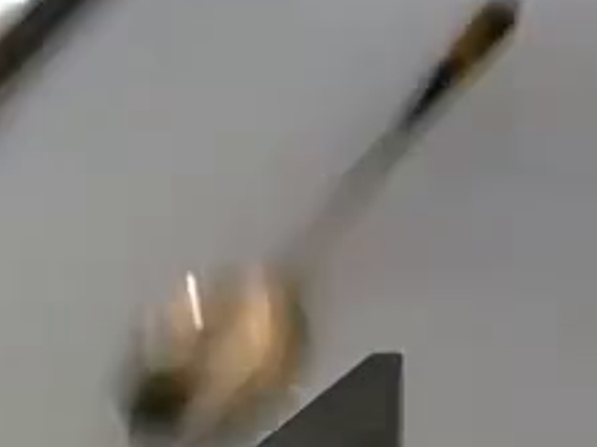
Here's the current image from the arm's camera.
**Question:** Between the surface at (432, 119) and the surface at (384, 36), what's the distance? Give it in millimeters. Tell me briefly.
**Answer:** ~68 millimetres

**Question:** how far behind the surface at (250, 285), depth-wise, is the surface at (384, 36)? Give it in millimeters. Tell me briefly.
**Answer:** The surface at (384, 36) is 96 millimetres farther back.

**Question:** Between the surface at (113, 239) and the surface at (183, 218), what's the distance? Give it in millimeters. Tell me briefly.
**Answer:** My estimate is 28 millimetres.

